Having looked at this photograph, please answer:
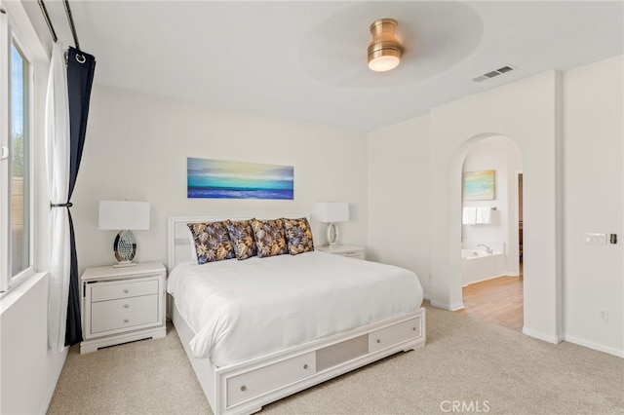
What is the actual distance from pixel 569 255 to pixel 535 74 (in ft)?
5.79

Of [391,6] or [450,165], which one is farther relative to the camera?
[450,165]

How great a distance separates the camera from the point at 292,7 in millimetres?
1981

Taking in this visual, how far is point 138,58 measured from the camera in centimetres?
268

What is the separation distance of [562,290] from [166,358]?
145 inches

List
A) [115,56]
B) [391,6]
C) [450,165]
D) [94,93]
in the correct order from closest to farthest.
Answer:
[391,6], [115,56], [94,93], [450,165]

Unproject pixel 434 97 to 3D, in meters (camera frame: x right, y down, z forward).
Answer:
(1.42, -1.28, 3.60)

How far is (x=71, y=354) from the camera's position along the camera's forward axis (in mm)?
2689

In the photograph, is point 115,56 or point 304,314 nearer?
point 304,314

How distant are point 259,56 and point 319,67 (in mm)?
548

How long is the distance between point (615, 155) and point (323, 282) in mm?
2730

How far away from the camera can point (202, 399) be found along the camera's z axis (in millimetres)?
2049

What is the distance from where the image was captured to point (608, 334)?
269cm

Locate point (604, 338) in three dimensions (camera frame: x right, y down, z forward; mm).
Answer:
(2565, 1148, 2707)

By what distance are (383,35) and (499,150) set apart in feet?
15.9

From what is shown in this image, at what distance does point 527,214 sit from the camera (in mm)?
3102

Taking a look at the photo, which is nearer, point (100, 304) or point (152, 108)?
point (100, 304)

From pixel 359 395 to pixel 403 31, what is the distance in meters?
2.57

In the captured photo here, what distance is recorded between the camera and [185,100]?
12.1 ft

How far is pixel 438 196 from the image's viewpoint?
3990 mm

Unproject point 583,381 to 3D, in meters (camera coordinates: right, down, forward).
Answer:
(1.98, 1.27, 2.25)

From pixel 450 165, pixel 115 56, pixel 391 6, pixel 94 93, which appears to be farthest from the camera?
pixel 450 165

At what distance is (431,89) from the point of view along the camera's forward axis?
10.9 feet
